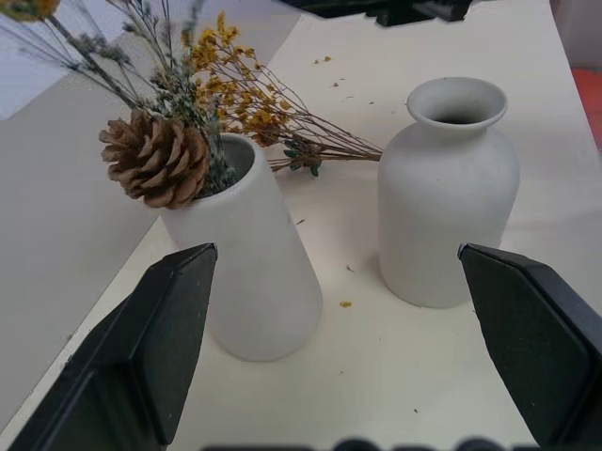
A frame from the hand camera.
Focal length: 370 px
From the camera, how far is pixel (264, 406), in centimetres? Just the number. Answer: 23.3
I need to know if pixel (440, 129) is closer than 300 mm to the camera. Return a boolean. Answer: True
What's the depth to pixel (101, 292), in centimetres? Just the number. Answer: 32.1
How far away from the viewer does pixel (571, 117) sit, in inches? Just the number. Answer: 14.6
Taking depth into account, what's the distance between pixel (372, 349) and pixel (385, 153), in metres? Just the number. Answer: 0.128
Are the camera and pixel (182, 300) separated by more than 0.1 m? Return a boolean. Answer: False
